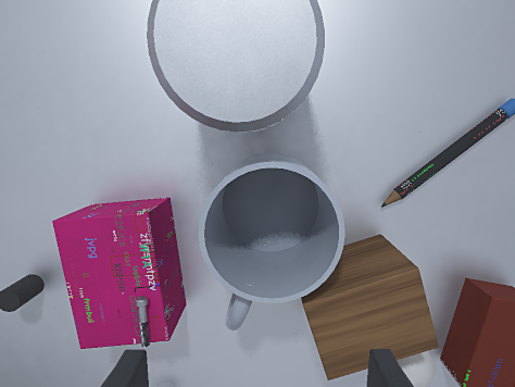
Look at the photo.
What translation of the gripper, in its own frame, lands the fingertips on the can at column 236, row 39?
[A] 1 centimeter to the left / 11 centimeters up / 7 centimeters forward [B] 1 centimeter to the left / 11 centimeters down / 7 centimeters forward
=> [A]
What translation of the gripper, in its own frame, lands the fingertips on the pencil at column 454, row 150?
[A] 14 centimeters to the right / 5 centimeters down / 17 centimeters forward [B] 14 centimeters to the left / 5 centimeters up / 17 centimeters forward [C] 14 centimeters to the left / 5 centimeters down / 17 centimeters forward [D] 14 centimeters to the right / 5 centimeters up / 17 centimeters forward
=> [D]
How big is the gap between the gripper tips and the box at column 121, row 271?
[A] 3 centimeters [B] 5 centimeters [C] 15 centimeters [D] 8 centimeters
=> [C]
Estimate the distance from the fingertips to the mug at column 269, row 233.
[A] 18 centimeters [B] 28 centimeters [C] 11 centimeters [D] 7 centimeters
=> [A]
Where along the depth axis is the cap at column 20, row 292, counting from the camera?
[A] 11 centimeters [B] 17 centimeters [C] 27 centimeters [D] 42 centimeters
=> [C]
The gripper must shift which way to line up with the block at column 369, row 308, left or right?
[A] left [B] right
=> [B]
